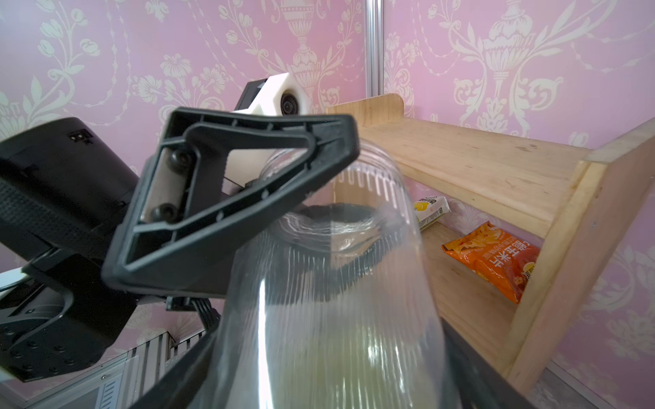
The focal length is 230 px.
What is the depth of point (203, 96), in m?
0.49
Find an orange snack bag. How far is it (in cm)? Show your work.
Pixel: (493, 258)
Opposite edges: (478, 276), (510, 233)
Apparent size = √((510 - 478)² + (276 - 233)²) = 54 px
Real size ≈ 9.2 cm
Depth = focal length · real size / apparent size = 230 · 9.2 / 54 = 39.2 cm
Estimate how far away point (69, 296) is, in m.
0.14
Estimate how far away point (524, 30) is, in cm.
36.8
